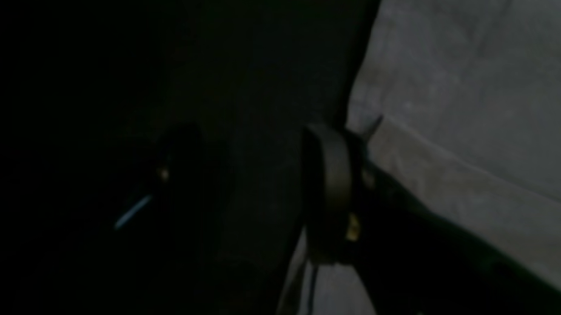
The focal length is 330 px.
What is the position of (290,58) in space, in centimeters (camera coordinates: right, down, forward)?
(0.5, -5.1, 17.0)

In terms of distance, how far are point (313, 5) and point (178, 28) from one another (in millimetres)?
68

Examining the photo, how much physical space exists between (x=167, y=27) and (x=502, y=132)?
193 millimetres

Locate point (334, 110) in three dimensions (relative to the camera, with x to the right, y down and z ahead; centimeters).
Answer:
(2.8, -2.5, 17.7)

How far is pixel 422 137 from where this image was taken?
0.188 meters

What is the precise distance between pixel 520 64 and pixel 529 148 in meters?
0.049

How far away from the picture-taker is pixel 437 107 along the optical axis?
188 millimetres

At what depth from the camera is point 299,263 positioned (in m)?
0.182

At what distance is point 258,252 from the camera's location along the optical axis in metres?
0.179

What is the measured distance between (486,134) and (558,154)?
0.051m

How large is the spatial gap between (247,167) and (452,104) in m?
0.119

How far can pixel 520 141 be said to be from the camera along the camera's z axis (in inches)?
7.88

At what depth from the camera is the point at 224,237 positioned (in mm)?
175

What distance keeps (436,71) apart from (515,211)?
0.322 ft

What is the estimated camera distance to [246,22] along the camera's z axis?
0.164m

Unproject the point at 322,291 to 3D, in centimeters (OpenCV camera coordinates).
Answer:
(2.3, 7.4, 18.3)

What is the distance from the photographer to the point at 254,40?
0.166 meters

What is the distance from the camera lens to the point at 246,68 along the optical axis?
167 mm
